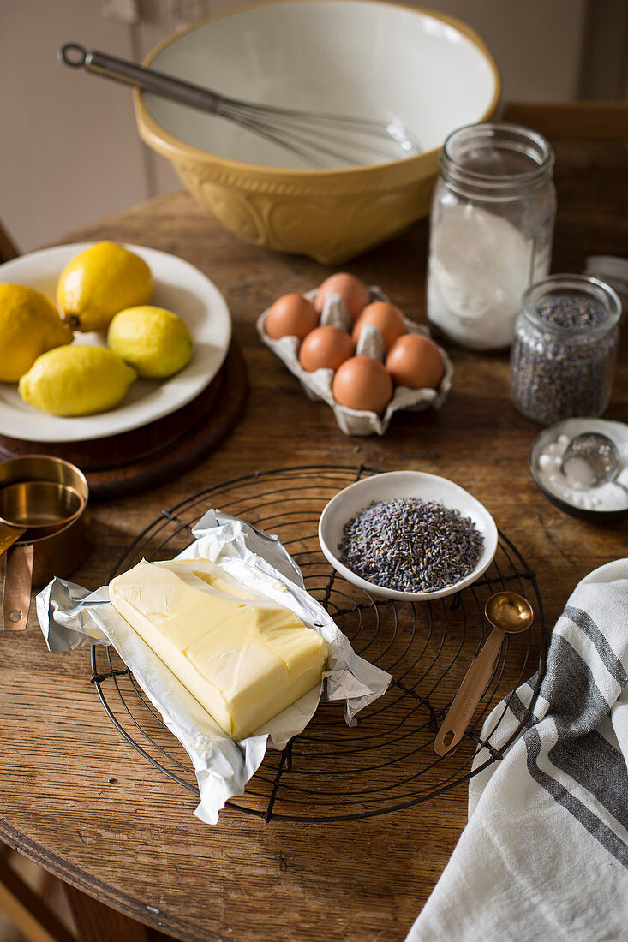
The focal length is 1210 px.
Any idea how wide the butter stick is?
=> Maybe 0.061 m.
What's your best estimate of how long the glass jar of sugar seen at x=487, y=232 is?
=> Approximately 0.154 m.
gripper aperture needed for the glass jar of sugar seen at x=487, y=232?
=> Around 0.082 m, I'd say.
